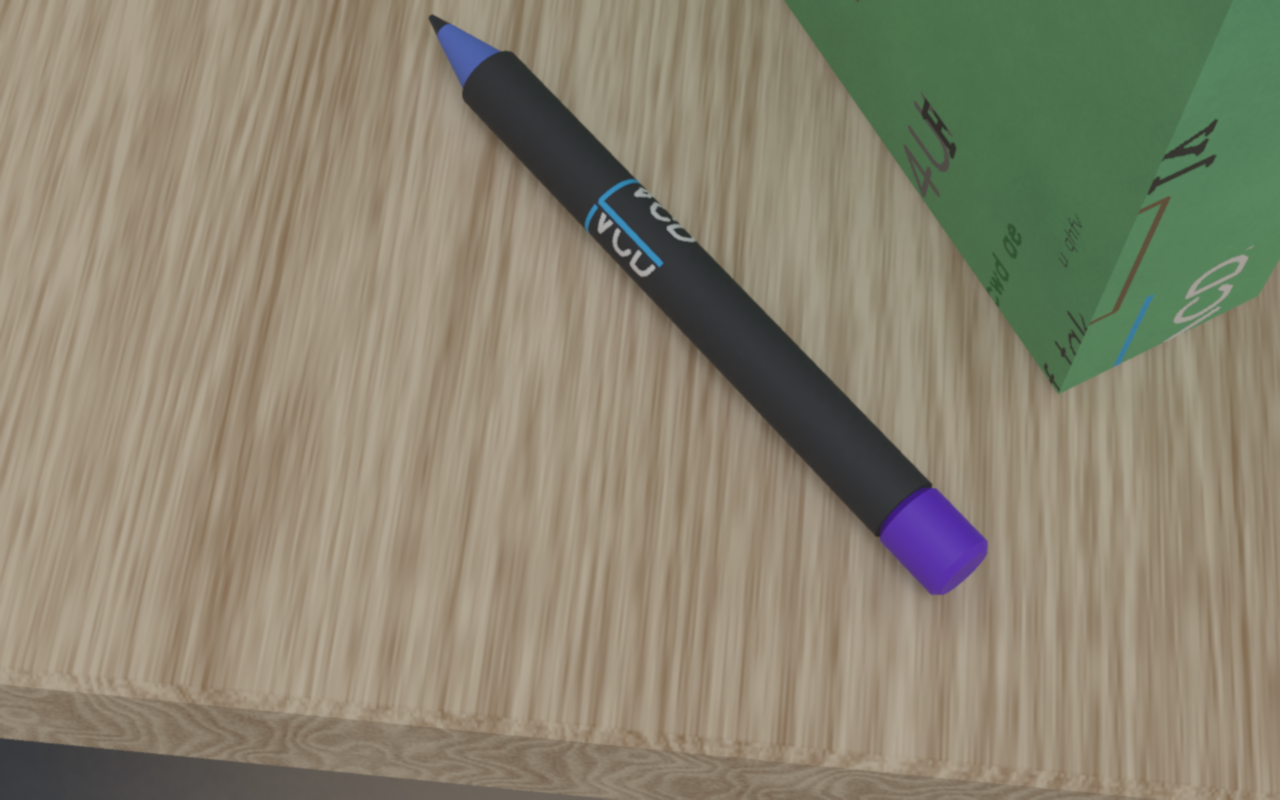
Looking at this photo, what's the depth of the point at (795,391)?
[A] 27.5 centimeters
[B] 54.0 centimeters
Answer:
A
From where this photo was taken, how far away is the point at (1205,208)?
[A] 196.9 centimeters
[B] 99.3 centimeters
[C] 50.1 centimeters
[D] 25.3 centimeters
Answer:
D
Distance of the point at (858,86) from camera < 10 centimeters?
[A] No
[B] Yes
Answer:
A
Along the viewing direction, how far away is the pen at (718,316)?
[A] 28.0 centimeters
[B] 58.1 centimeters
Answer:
A
